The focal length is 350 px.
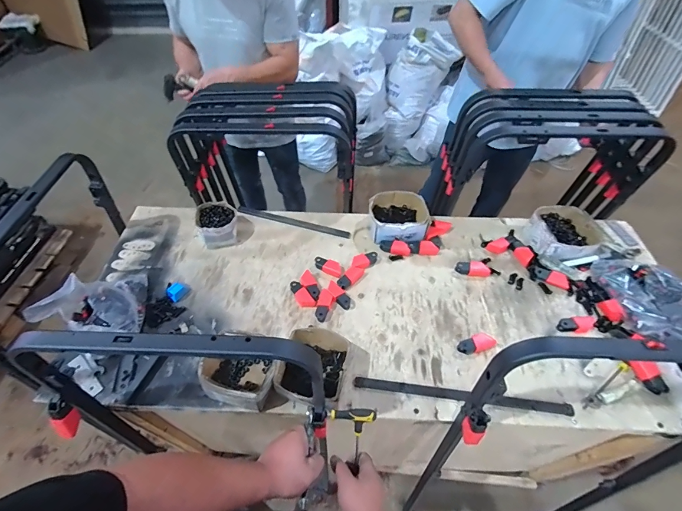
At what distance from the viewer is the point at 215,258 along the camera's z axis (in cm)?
102.0

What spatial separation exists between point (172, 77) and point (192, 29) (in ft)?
0.658

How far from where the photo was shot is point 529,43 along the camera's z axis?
1165 millimetres

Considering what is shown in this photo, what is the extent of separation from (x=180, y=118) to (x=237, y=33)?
1.268 feet

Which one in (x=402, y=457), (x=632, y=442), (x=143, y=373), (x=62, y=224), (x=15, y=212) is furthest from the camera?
(x=62, y=224)

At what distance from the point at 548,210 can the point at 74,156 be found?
1.335 metres

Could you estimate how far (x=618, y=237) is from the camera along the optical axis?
1.125 meters

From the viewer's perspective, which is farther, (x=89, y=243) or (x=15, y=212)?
(x=89, y=243)

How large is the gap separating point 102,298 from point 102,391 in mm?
234

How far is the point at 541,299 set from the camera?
966 millimetres

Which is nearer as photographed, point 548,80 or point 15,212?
point 15,212

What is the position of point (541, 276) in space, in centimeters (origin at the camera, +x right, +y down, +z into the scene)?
(55.8, 5.8, 99.9)

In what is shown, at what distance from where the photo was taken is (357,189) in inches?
102.91

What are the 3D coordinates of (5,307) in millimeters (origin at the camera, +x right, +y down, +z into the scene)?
(-1681, 263, 1673)

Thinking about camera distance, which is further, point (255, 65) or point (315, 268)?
point (255, 65)

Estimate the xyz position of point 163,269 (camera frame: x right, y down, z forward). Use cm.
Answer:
(-51.1, 3.9, 98.4)

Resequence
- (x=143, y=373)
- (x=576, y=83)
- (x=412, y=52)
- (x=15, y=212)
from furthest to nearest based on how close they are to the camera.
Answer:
(x=412, y=52)
(x=576, y=83)
(x=143, y=373)
(x=15, y=212)

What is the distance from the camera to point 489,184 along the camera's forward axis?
1748mm

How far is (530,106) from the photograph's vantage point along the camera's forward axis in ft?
3.249

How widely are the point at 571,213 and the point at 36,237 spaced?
2610 mm

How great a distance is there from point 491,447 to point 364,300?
714 mm

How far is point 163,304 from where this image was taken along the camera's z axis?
0.909 metres

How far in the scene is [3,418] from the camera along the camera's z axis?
1447 millimetres
